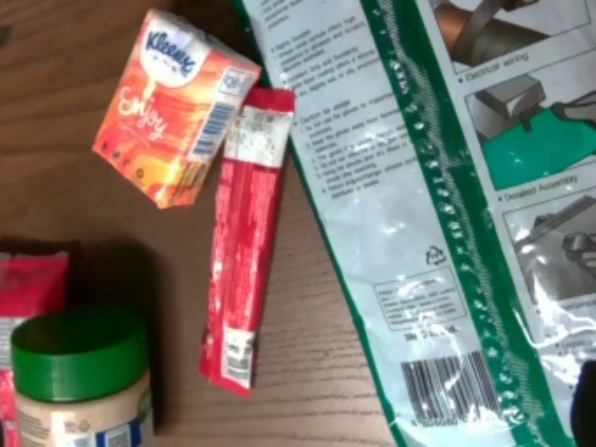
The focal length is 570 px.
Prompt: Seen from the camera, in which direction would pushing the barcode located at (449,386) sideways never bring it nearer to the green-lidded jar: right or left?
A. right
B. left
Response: A

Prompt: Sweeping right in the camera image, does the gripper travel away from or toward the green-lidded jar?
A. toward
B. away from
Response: B

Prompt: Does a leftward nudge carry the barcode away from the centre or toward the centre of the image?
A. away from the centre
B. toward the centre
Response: B

